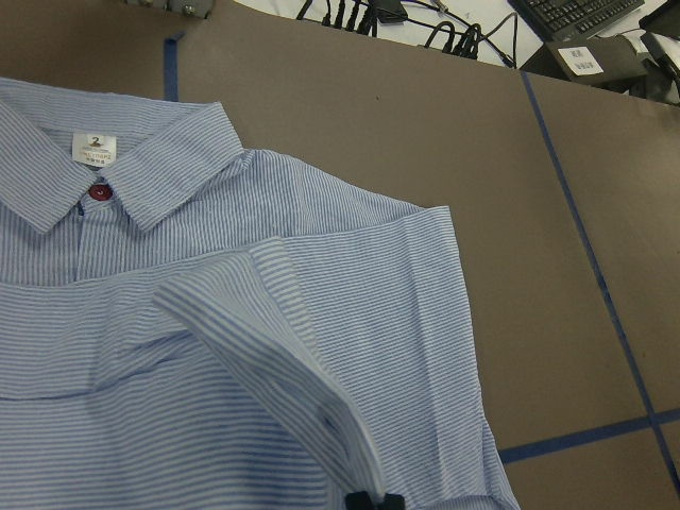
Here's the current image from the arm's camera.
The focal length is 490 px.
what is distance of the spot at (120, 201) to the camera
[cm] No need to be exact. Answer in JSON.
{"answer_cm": 31}
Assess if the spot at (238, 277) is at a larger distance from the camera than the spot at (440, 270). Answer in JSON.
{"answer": false}
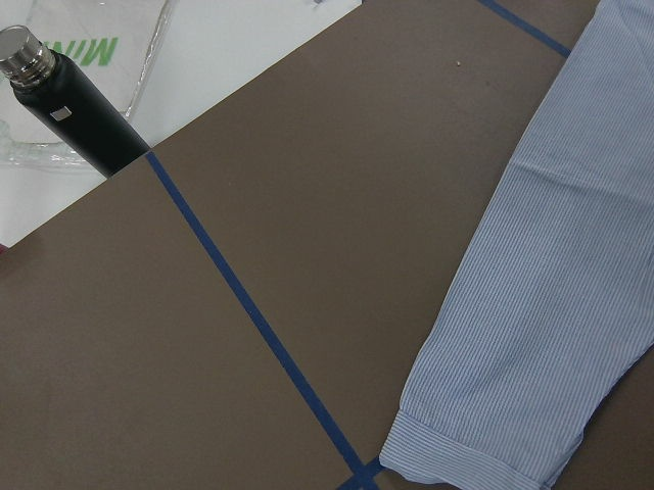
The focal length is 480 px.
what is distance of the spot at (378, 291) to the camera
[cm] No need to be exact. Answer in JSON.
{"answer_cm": 41}
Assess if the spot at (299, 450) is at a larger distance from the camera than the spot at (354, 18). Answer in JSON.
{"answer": false}
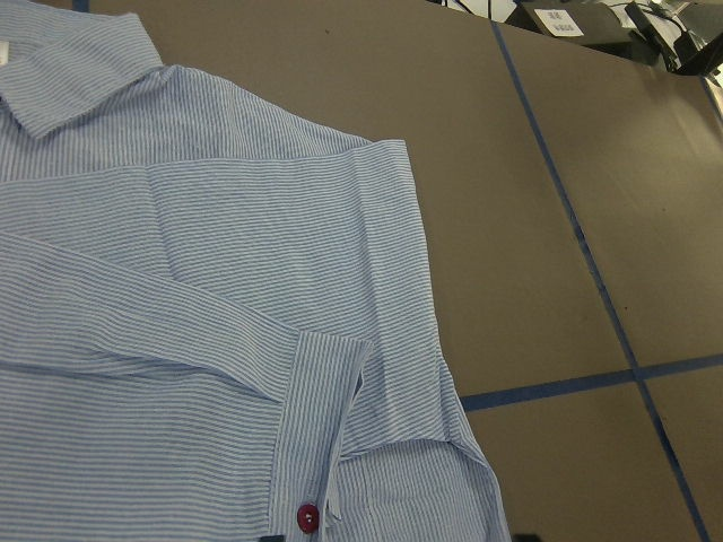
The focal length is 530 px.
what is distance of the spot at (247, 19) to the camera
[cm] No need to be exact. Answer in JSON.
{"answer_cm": 40}
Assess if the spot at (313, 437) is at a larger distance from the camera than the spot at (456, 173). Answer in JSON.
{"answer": false}
